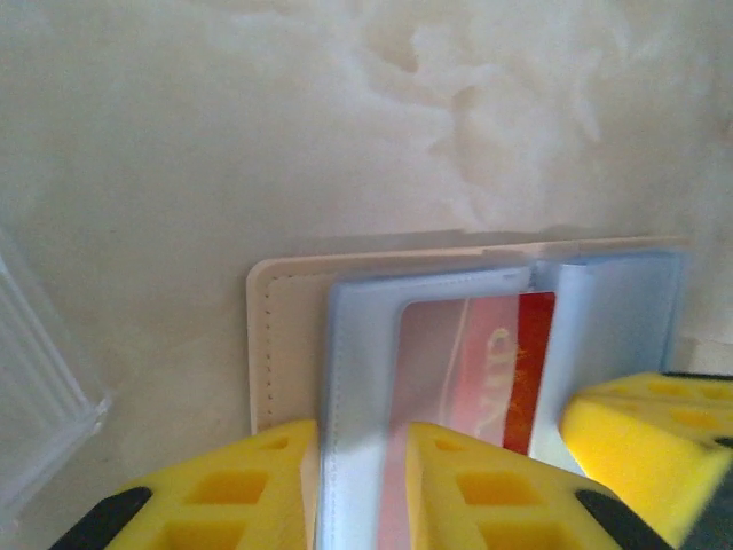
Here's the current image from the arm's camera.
How far from the camera would you say the red credit card seen at (529,367) is? -> 12.3 centimeters
The point at (431,393) to the point at (158,84), how far? -> 8.5 centimeters
Looking at this photo, what's the depth of the card holder seen at (283,345)? -> 9.4 centimeters
quick check: the point at (698,181) or the point at (431,393) closer to cam? -> The point at (431,393)
Is it the point at (497,227) or the point at (274,222) that's closer to the camera? -> The point at (274,222)
Identify the one closer to the camera: the point at (655,173) or the point at (210,53). -> The point at (210,53)
